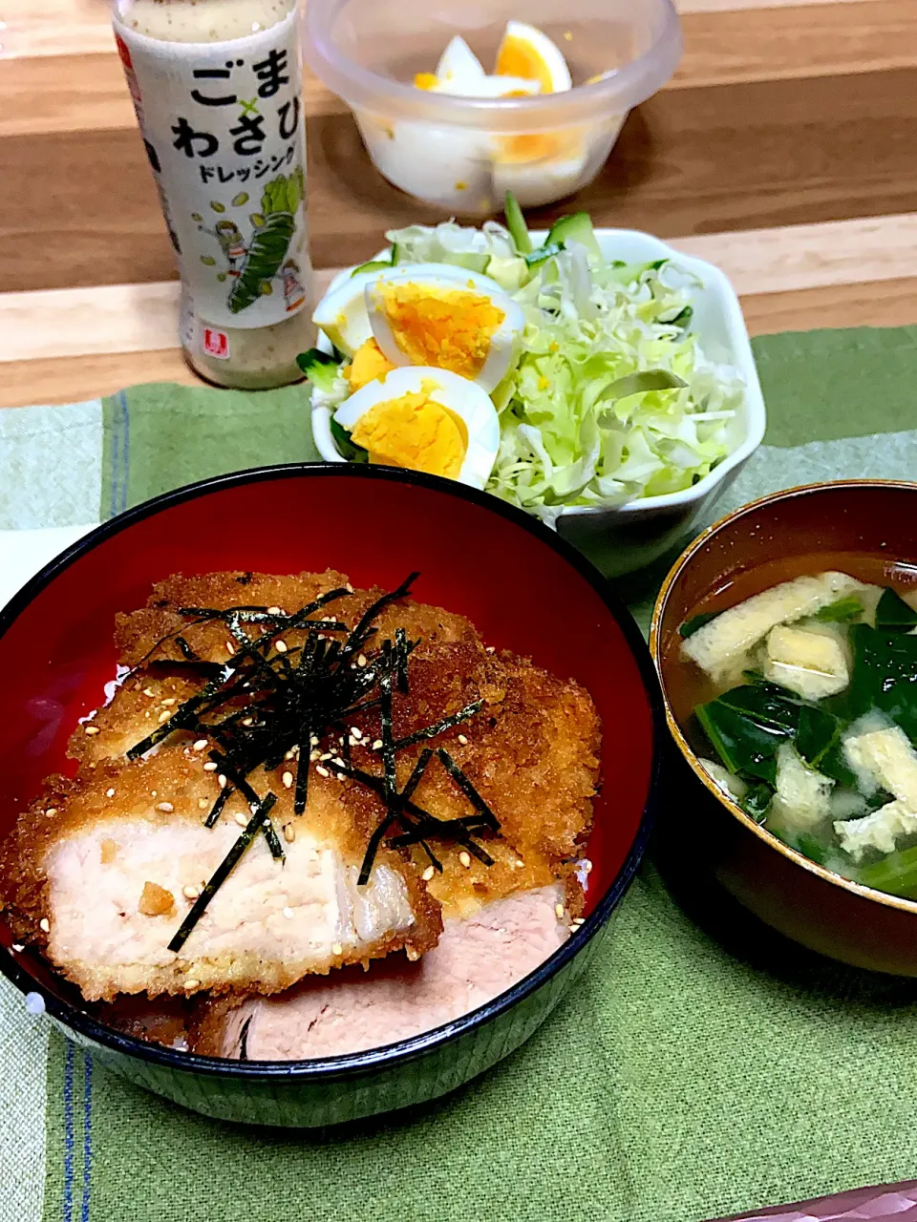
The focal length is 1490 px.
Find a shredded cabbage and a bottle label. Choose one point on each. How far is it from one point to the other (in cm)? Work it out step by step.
Shredded cabbage: at (594, 375), depth ≈ 47.2 cm
Bottle label: at (227, 165), depth ≈ 45.7 cm
Difference across the image ≈ 13.0 cm
Depth difference = 47.2 - 45.7 = 1.5 cm
Distance = sqrt(difference across the image^2 + depth difference^2) = sqrt(13.0^2 + 1.5^2) = 13.1 cm
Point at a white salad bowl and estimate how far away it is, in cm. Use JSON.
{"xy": [668, 511], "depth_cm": 42.8}
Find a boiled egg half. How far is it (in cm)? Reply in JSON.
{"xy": [353, 305], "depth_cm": 46.9}
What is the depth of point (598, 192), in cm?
60.2
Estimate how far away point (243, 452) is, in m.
0.50
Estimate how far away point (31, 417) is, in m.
0.50
